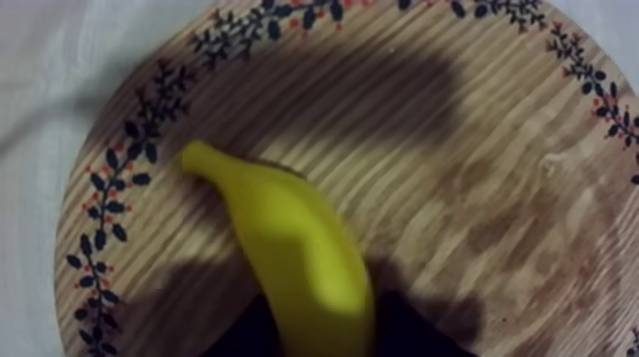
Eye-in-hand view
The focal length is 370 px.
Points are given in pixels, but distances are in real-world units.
> Say how far the point at (x=167, y=113) is from the point at (x=85, y=179).
4.9cm
> So how far away from us is the point at (x=85, y=179) in this picture?
13.7cm
> From the camera's point of view, is the point at (x=164, y=233) more than 19cm away?
no
